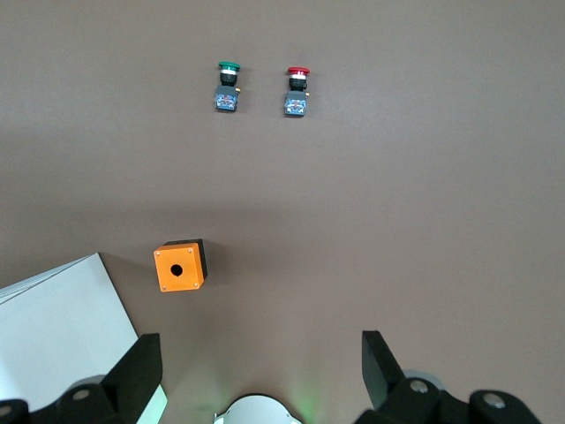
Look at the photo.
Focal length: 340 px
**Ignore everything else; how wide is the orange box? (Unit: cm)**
8.3 cm

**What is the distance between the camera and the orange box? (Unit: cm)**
60.3 cm

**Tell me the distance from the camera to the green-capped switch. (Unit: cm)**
58.9 cm

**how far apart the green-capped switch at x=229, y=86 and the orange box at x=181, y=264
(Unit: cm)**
32.3 cm

